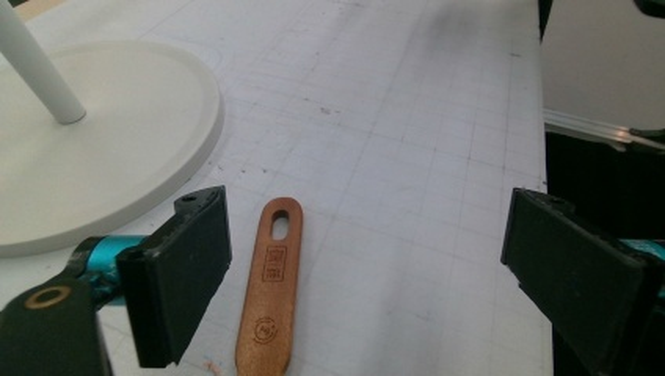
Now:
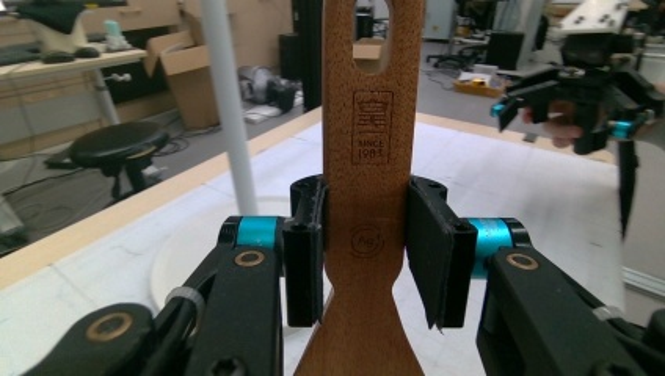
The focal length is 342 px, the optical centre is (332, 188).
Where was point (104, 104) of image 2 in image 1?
out of view
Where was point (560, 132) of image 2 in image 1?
out of view
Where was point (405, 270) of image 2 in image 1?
[292, 114]
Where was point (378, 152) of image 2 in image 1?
moved
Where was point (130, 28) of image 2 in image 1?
out of view
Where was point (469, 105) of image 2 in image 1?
out of view
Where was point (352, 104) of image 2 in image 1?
moved
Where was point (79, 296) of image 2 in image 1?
out of view
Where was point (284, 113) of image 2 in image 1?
out of view
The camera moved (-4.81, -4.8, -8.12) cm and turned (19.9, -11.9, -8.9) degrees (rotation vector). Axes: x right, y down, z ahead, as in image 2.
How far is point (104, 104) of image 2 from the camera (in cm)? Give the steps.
Match in image 1: out of view, so can't triangulate
Depth by eye ~ 170.7 cm
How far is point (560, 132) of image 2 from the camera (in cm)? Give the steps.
Match in image 1: out of view, so can't triangulate
Depth by eye ~ 42.0 cm
